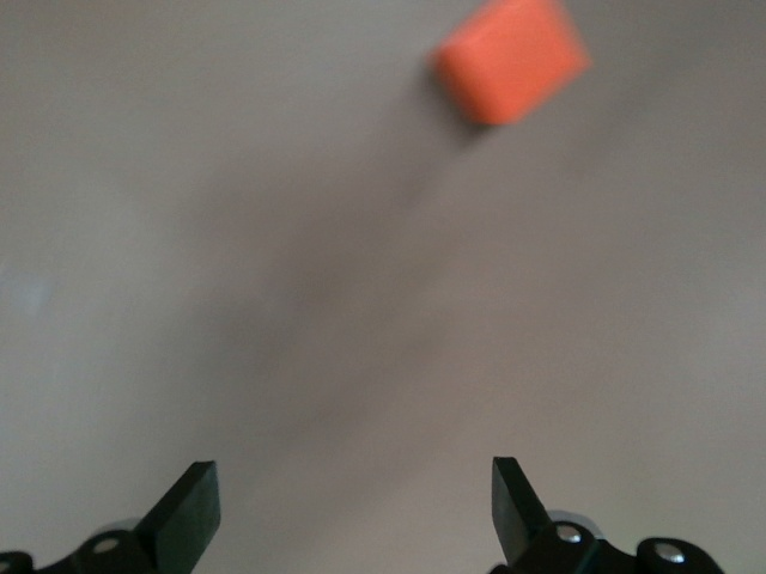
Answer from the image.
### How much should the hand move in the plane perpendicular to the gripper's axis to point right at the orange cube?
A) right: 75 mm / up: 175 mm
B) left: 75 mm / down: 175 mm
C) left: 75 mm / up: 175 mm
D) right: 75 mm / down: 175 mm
A) right: 75 mm / up: 175 mm

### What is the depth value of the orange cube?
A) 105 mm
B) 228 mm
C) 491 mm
B) 228 mm

